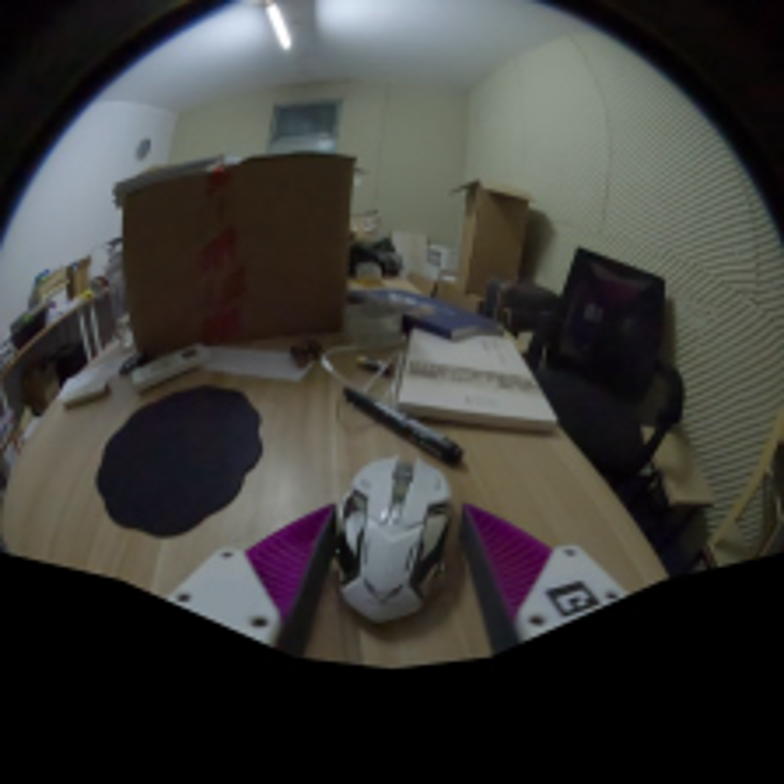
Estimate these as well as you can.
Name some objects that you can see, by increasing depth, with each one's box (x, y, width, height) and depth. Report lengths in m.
white computer mouse: [336, 458, 116, 165]; 0.162 m
black mouse pad: [98, 385, 164, 151]; 0.225 m
black pen: [343, 388, 119, 78]; 0.263 m
white book: [399, 329, 157, 101]; 0.356 m
white remote control: [130, 343, 80, 49]; 0.373 m
white paper sheet: [206, 346, 102, 36]; 0.396 m
cardboard box: [122, 154, 232, 203]; 0.401 m
blue book: [350, 290, 154, 50]; 0.513 m
black office chair: [525, 248, 161, 252]; 0.983 m
cardboard box: [455, 182, 77, 116]; 1.701 m
cardboard box: [434, 280, 49, 32]; 2.226 m

